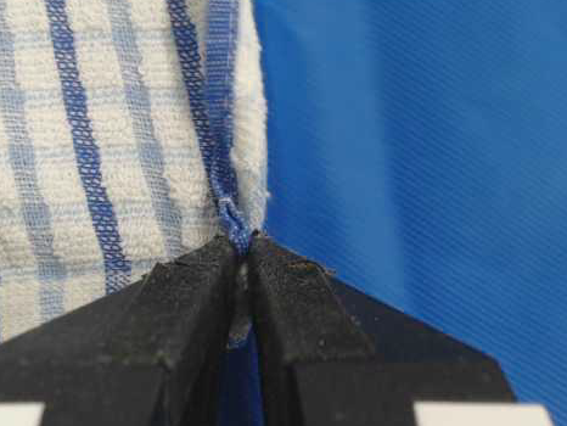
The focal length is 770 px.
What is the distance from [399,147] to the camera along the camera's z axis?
17.2 centimetres

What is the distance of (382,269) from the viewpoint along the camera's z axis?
0.167 meters

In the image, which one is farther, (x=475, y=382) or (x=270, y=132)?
(x=270, y=132)

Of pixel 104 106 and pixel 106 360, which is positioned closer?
pixel 106 360

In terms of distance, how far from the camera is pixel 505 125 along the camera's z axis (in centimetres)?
17.6

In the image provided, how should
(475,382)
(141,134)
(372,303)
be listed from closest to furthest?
(475,382) → (372,303) → (141,134)

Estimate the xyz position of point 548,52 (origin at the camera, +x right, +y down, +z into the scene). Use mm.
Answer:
(60, -36, 180)

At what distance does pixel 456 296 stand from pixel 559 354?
0.083 ft

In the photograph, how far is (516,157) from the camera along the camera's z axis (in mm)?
175

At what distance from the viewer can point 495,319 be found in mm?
169

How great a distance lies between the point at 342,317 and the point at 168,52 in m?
0.080

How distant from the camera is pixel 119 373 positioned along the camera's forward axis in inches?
3.19

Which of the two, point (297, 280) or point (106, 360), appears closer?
point (106, 360)

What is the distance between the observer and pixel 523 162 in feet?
0.574

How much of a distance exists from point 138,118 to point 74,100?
14mm

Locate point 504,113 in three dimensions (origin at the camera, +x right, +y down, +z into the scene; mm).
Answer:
(49, -22, 176)

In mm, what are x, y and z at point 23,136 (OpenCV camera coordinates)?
(-53, -15, 155)

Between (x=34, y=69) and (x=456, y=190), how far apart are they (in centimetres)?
9.4

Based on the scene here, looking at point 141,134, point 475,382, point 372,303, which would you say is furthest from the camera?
point 141,134

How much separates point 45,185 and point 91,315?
0.056 metres

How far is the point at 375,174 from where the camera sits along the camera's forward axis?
0.558 feet

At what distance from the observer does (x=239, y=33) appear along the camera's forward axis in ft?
0.520
